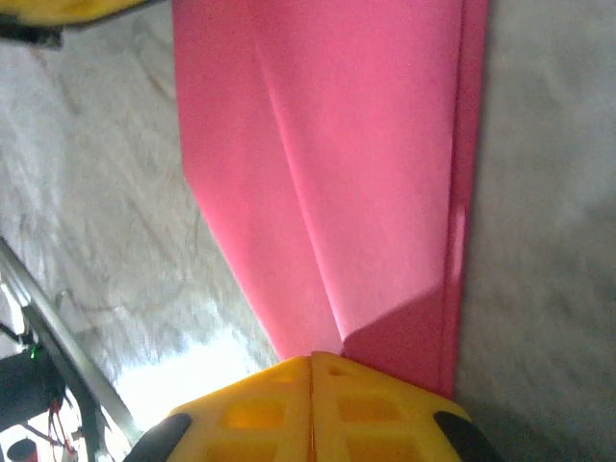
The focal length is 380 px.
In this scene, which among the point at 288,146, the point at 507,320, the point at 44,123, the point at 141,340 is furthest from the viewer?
the point at 44,123

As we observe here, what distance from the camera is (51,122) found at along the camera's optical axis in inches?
8.80

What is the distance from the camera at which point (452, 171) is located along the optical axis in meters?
0.061

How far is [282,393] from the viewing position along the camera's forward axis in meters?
0.072

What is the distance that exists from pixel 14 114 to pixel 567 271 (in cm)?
36.7

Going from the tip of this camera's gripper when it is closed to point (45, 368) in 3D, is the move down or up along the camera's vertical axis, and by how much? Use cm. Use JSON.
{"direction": "down", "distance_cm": 8.8}

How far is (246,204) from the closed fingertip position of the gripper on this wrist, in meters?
0.047

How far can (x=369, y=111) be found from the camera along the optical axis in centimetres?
6.8

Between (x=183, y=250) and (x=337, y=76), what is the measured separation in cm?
9.0

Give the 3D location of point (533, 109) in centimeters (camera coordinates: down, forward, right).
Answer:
(-1.8, 5.3, 3.2)

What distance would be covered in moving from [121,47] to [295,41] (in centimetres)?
9.7

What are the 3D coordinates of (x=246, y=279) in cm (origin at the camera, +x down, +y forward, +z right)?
(1.4, 10.9, -1.8)

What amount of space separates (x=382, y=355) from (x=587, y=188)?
0.046 metres

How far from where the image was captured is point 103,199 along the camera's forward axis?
185 millimetres

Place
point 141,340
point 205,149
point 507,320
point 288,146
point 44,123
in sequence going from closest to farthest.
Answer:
point 507,320 → point 288,146 → point 205,149 → point 141,340 → point 44,123

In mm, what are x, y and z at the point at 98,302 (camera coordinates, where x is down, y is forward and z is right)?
(43, 225, -127)

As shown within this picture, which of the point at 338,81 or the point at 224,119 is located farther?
the point at 224,119

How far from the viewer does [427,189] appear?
6.3 cm

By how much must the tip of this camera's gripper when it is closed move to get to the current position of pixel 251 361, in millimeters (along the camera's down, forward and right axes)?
(5, 24, -19)

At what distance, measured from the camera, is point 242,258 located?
0.359 ft

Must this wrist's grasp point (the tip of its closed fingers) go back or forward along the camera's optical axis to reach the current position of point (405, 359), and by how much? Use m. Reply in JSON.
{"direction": "back", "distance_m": 0.021}

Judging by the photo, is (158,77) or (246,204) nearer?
(246,204)

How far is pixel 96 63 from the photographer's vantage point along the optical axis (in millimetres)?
159

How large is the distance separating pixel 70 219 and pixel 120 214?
88 millimetres

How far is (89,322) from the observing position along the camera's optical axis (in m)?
0.250

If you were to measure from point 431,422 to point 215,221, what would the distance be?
0.082 metres

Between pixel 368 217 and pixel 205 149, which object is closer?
pixel 368 217
